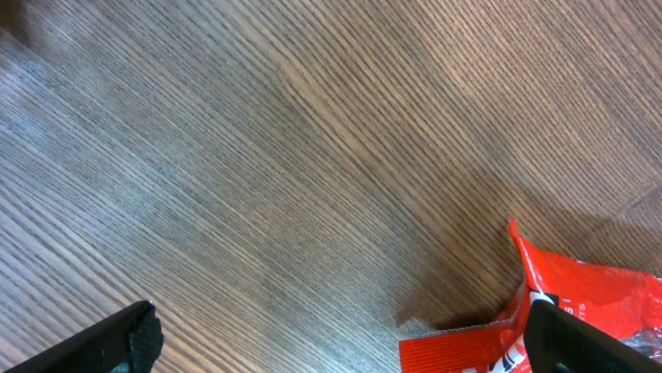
For this image, determine the depth of the spot at x=266, y=24. 15.6 cm
Estimate depth: the spot at x=329, y=284. 19.0 cm
Could you estimate how far the spot at x=328, y=94 is from the camera? 16.4 cm
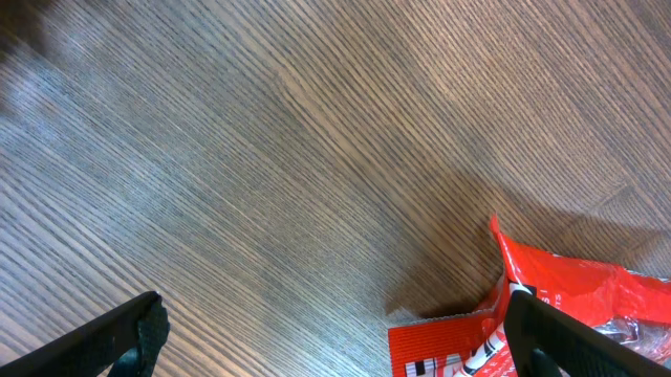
For this image, determine the depth of the spot at x=188, y=132. 16.6 cm
Estimate depth: the spot at x=268, y=234. 18.3 cm
Could you estimate how far the spot at x=95, y=316 is from the camera? 19.5 cm
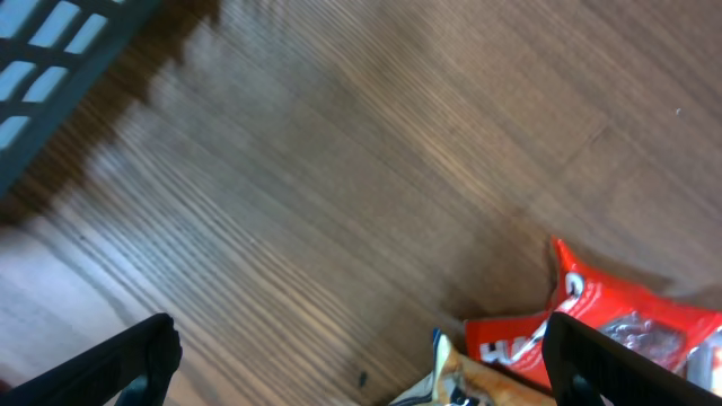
For this image, determine the depth of the spot at x=226, y=332. 27.8 cm
Estimate depth: the spot at x=575, y=52. 24.4 cm
Could you estimate how far the spot at x=605, y=355 is from the camera? 7.1 cm
